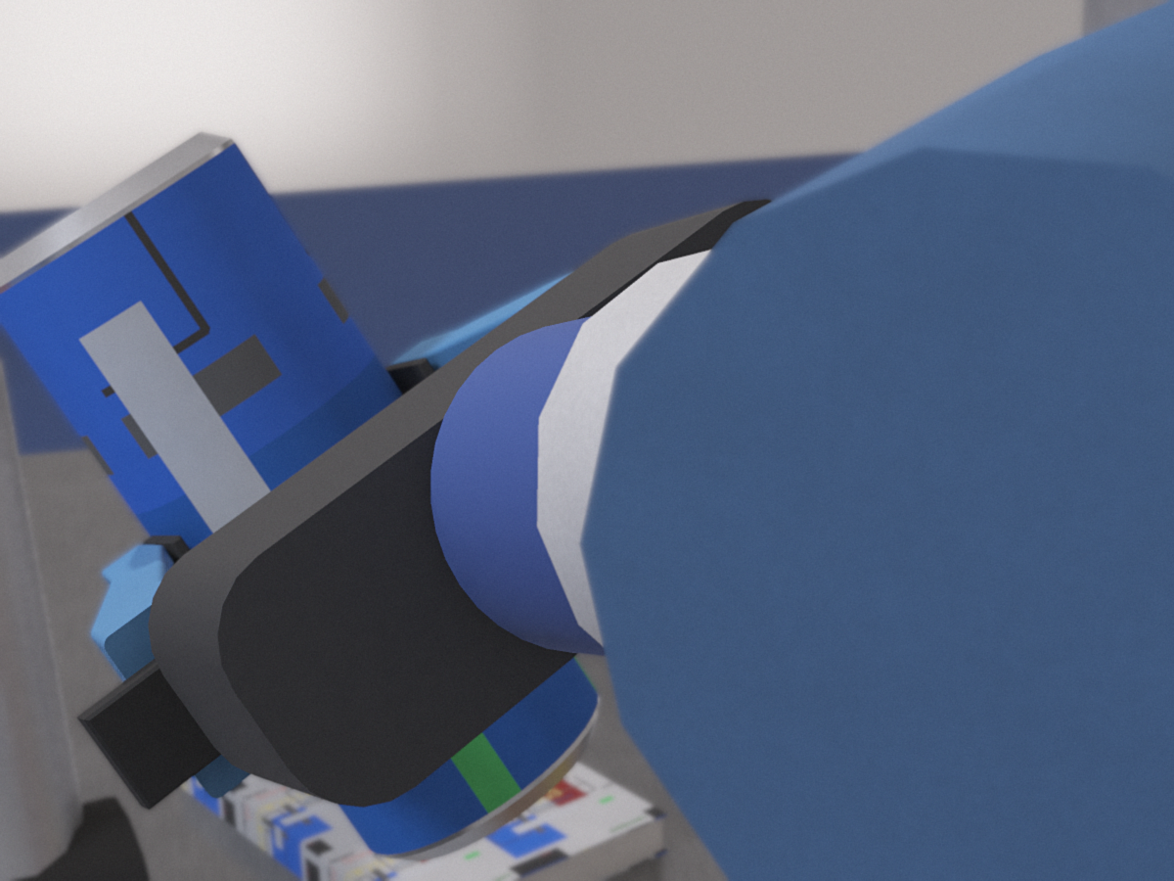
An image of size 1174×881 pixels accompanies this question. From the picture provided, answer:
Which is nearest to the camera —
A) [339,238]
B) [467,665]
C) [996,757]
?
[996,757]

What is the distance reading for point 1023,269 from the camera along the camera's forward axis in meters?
0.147

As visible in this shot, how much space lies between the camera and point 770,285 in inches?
6.18

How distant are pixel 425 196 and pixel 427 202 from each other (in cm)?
6.1

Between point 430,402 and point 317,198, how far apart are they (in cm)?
484.5

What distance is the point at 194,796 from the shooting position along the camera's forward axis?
1.055m

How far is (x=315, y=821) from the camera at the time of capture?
38.92 inches

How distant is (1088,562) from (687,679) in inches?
1.37

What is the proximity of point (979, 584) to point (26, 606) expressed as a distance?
51.0 cm

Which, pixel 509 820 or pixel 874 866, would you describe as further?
pixel 509 820

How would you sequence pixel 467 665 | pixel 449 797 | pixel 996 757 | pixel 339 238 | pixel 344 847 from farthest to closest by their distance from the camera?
pixel 339 238, pixel 344 847, pixel 449 797, pixel 467 665, pixel 996 757

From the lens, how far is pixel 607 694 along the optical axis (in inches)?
45.19

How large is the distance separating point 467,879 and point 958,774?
2.614 feet

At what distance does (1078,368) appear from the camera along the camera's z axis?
14.8 centimetres

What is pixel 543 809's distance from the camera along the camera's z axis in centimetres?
99.4

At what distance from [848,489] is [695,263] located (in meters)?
0.079

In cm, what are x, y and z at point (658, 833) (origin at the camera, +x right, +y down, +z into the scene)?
(3.3, 18.0, 98.9)

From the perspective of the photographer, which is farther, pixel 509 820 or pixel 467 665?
pixel 509 820

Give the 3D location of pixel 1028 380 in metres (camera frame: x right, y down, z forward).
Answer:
(0.031, -0.004, 0.150)

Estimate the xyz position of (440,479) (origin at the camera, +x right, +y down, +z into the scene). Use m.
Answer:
(-0.019, 0.005, 0.278)

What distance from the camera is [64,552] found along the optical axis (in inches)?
53.44

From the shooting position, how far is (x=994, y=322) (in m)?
0.150
